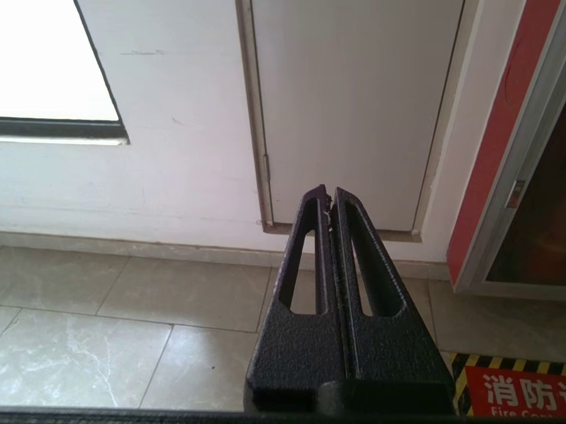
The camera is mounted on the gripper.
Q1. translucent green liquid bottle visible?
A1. no

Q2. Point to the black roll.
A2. not in frame

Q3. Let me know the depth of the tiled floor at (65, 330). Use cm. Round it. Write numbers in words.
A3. one hundred thirty-nine centimetres

